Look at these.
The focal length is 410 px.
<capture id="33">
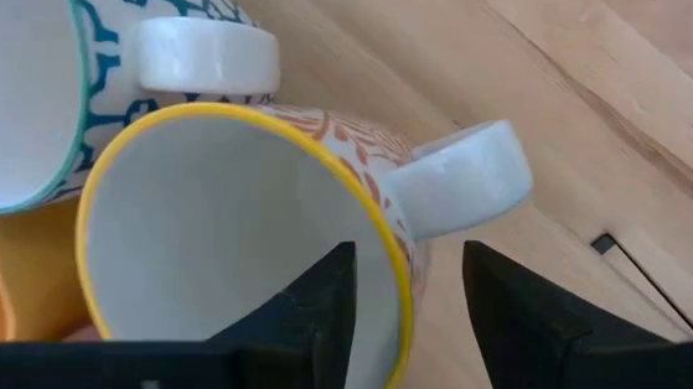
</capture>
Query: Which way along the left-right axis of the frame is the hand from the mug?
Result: Right.
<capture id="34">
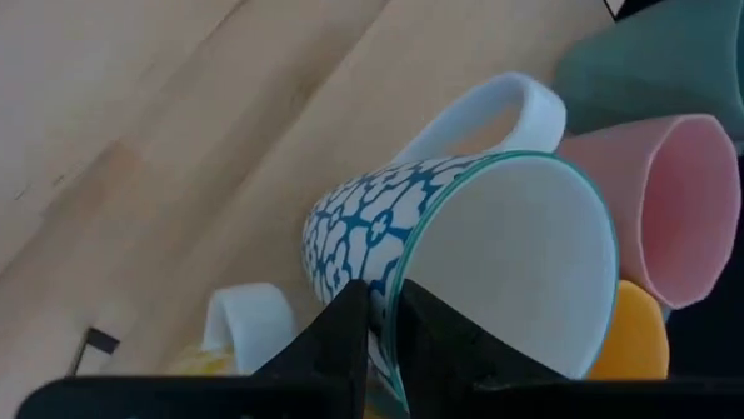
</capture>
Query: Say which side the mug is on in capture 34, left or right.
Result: Right.
